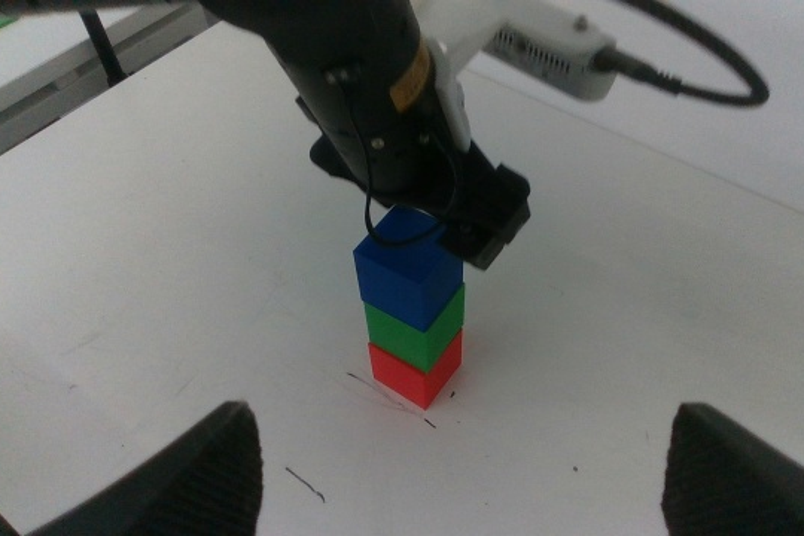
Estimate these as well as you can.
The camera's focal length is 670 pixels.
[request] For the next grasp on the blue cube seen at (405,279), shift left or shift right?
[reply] left
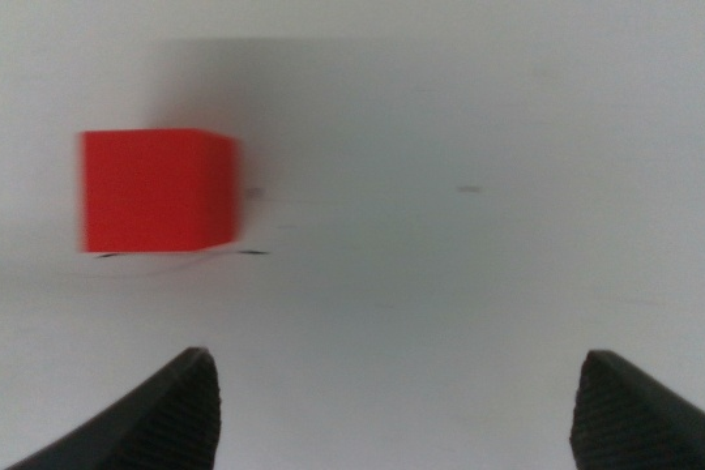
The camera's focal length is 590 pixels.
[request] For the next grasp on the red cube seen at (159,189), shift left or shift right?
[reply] left
